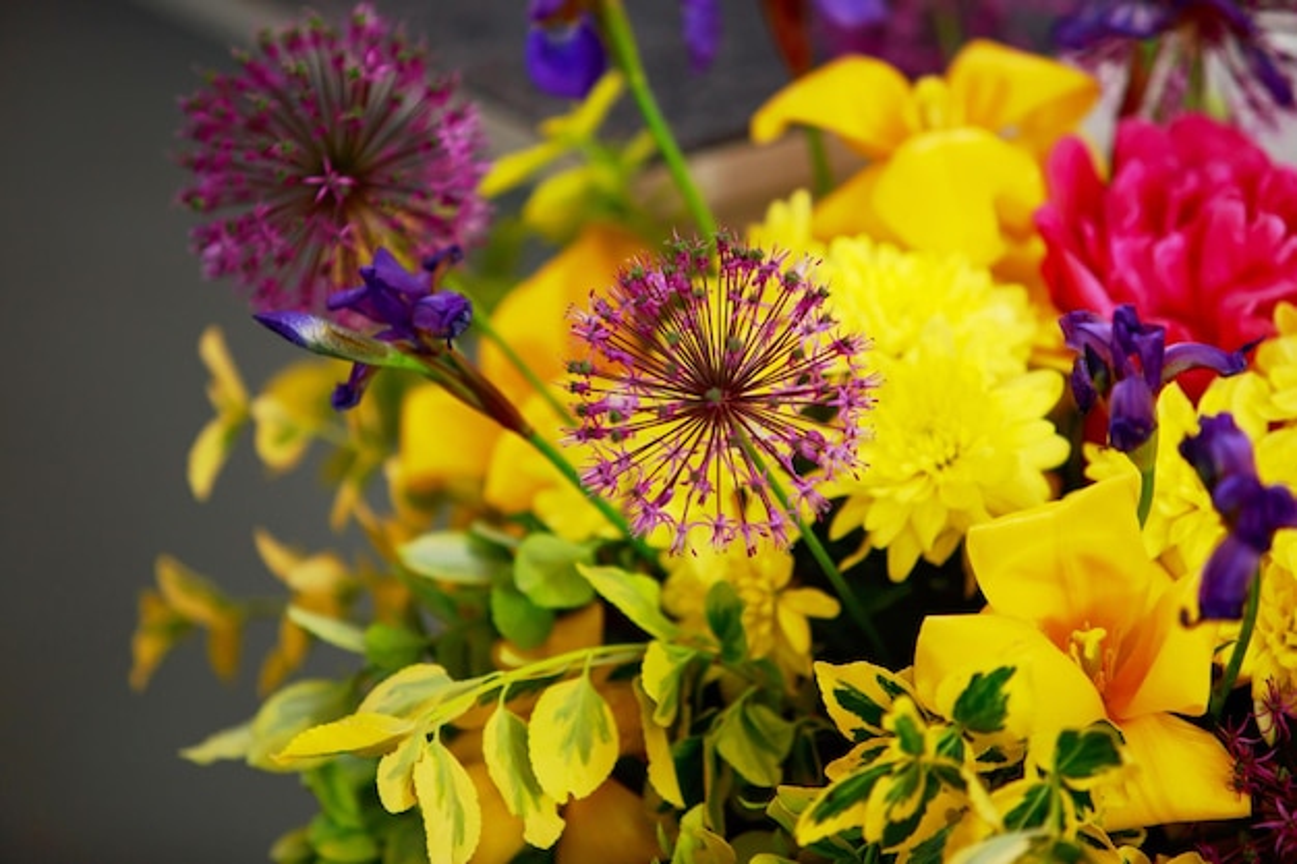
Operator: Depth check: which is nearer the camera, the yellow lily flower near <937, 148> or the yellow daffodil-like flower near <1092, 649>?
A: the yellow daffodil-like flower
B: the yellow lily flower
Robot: A
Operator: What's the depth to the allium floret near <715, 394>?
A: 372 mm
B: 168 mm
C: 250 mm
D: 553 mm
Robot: D
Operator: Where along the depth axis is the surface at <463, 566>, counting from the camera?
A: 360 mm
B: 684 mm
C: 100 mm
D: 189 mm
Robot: B
